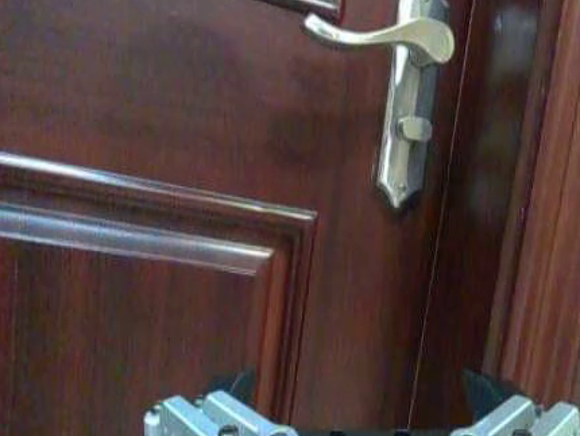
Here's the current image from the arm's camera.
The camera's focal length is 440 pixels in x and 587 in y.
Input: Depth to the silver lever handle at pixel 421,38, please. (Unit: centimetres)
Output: 33.6 cm
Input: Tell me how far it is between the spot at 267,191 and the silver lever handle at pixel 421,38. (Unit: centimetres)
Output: 16.0 cm
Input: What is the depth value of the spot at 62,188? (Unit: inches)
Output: 15.0 in
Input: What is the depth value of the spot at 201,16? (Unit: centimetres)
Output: 37.3 cm
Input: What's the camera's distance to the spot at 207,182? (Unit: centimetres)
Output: 38.8 cm
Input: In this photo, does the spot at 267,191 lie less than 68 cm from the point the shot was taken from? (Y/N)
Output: Y
